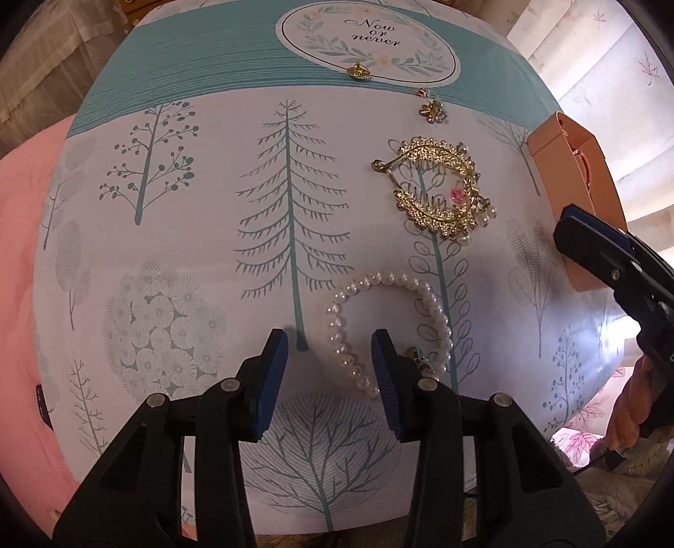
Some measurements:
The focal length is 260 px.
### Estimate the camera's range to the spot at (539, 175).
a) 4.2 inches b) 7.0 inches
b

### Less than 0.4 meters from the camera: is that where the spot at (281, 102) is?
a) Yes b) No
a

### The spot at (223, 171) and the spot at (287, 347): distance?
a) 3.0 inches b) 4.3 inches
b

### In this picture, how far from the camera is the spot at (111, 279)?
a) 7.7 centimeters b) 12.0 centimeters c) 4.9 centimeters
b

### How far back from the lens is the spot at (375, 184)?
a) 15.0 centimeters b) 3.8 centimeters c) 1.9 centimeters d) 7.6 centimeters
a

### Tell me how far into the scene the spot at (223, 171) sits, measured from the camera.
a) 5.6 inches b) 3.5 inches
a

